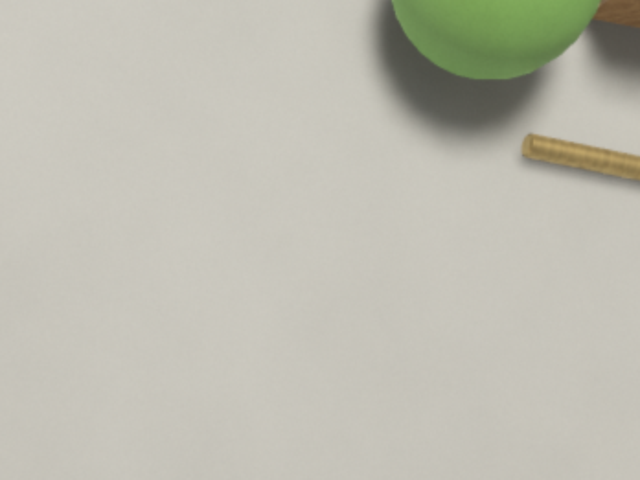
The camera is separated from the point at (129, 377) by 0.202 m.
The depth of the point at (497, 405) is 0.221 m.
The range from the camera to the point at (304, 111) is 0.216 m.
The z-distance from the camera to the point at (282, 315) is 0.211 m.
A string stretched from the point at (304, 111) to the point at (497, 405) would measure 0.078 m.
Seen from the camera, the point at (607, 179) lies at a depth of 0.232 m.
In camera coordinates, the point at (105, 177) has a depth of 0.205 m.
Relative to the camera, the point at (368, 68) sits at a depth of 0.221 m.
